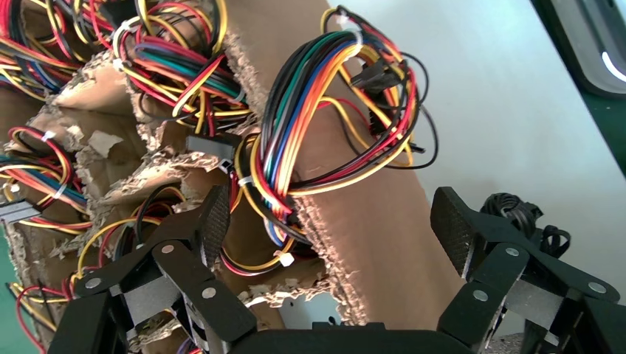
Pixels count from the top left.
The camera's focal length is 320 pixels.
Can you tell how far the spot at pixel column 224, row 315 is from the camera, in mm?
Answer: 78 mm
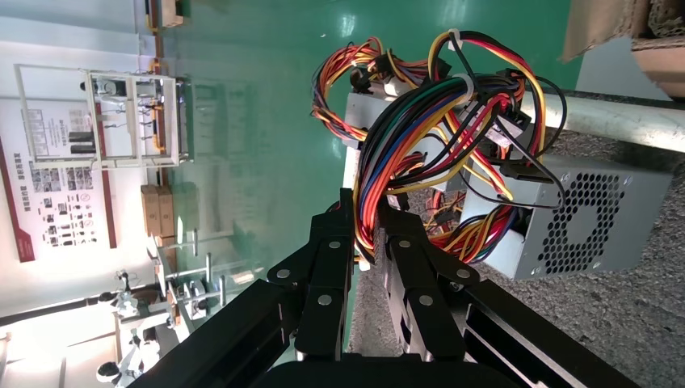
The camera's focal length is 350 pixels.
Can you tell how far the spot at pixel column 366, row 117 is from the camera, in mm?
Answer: 412 mm
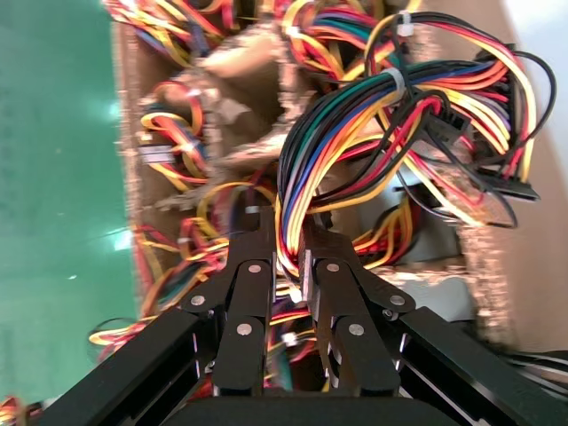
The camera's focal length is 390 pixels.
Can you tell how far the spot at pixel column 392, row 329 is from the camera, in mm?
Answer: 108 mm
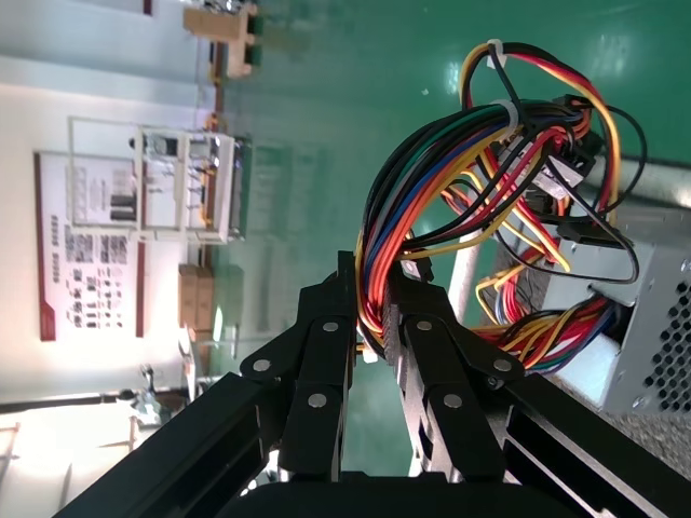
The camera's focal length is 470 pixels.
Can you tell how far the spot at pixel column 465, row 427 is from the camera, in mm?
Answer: 90 mm
